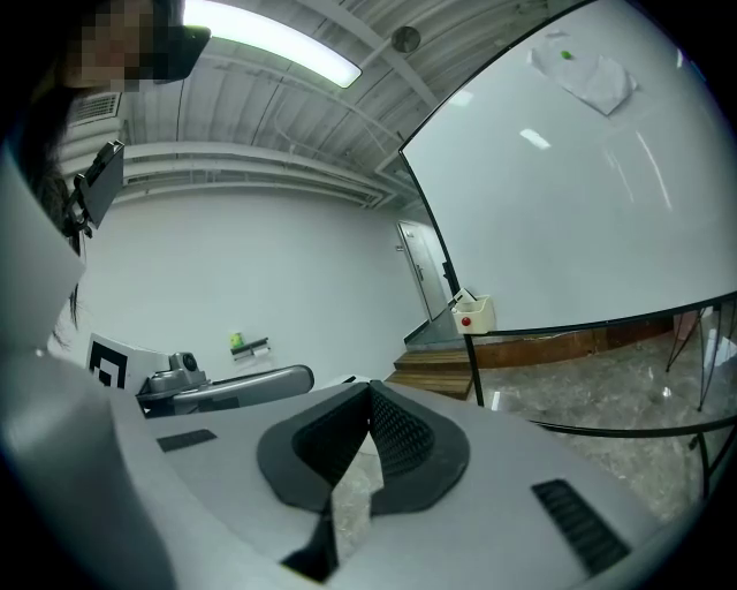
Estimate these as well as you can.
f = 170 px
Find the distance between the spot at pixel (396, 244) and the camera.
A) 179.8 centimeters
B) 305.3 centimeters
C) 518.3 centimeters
B
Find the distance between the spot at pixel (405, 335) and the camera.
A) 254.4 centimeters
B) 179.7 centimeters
A
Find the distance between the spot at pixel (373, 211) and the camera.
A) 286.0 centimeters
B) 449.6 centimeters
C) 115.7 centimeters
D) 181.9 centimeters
A
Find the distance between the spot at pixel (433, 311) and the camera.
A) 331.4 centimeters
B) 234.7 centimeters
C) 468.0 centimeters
A
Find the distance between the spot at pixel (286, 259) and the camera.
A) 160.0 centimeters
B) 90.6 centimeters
A
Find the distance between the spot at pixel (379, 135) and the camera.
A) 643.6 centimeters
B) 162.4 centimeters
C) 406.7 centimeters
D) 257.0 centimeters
B
